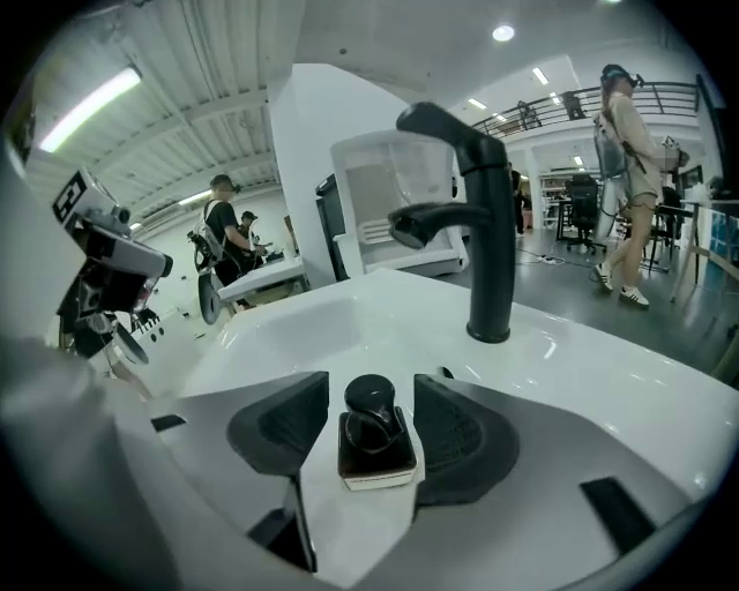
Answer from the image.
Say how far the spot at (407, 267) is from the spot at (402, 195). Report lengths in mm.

271 mm

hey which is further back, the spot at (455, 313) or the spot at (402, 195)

the spot at (402, 195)

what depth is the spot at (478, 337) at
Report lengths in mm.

163 mm

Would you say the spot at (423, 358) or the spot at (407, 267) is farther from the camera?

the spot at (407, 267)

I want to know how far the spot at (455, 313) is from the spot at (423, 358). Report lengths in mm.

73 mm

